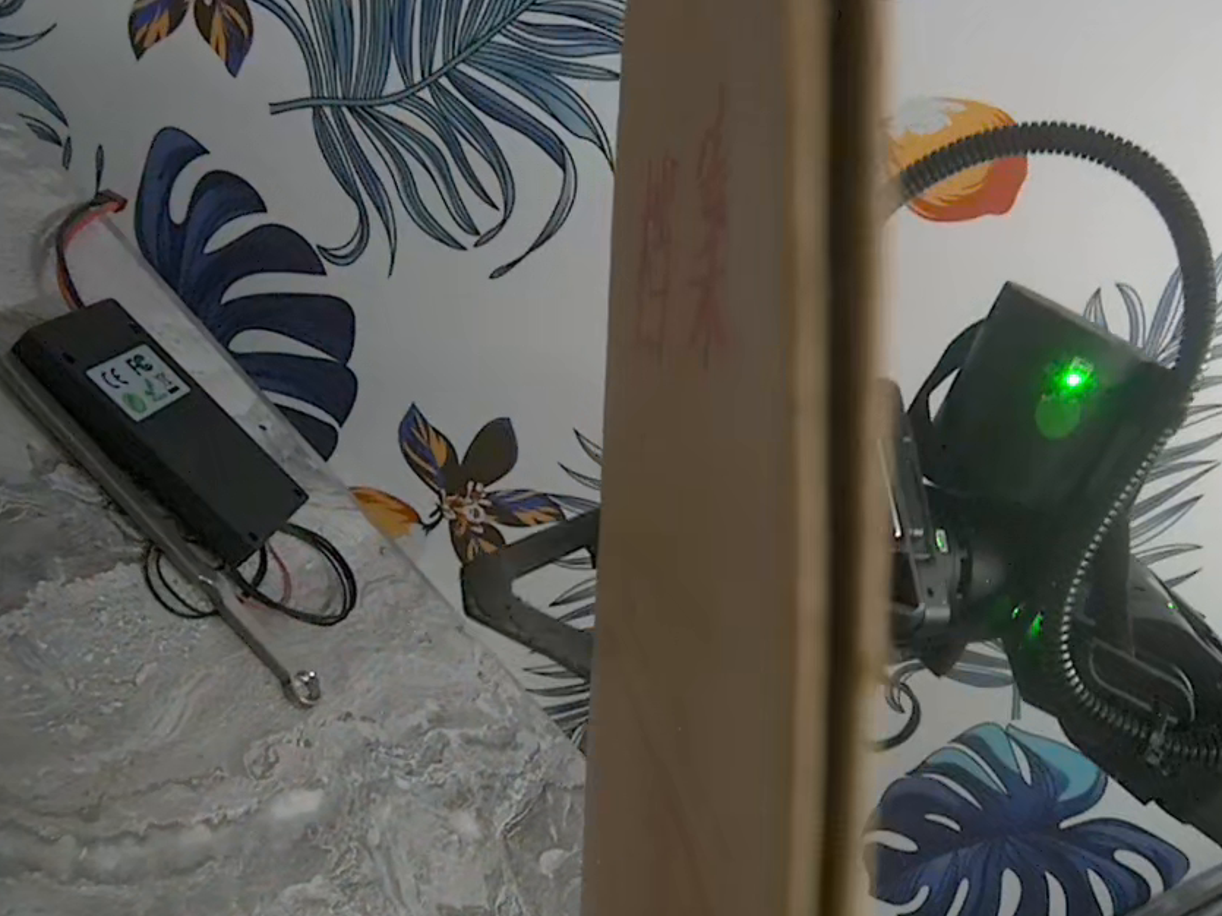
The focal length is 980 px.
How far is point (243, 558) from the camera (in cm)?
51.2
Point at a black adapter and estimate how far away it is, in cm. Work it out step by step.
Position in the image: (150, 417)
Endpoints: (119, 466), (198, 387)
Span in the image = √((198 - 119)² + (466 - 387)²) = 112 px
True span ≈ 6.1 cm
Depth = focal length · true span / span in the image = 980 · 6.1 / 112 = 53.4 cm
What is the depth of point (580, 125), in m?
0.62
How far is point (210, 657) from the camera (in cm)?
48.0
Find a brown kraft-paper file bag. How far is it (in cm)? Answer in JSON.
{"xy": [793, 425], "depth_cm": 7.2}
